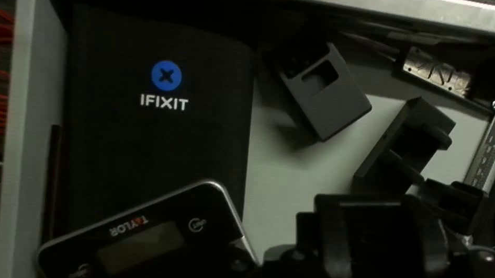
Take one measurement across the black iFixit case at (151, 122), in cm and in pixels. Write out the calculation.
Physical span ≈ 13.6 cm
Endpoints: (64, 117), (249, 128)
Apparent span = √((249 − 64)² + (128 − 117)²) = 185 px
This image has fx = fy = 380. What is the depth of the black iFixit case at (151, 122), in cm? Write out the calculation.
Depth = focal length × physical span ÷ apparent span = 380 × 13.6 ÷ 185 = 27.9 cm
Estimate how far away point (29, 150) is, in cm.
27.7
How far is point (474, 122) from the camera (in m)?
0.327
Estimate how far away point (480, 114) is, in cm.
32.6
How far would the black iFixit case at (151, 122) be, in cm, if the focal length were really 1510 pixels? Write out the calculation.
Depth = focal length × physical span ÷ apparent span = 1510 × 13.6 ÷ 185 = 111.0 cm
